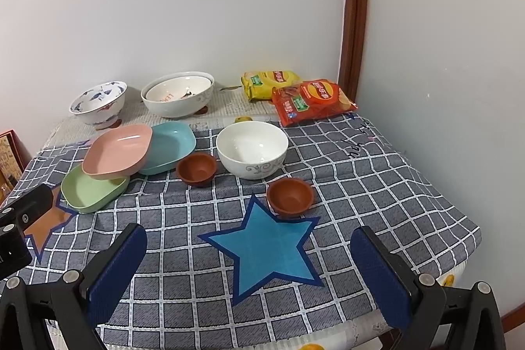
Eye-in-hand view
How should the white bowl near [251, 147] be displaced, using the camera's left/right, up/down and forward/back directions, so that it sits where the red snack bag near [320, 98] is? 165 mm right, 121 mm up, 85 mm forward
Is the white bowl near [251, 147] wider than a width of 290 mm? no
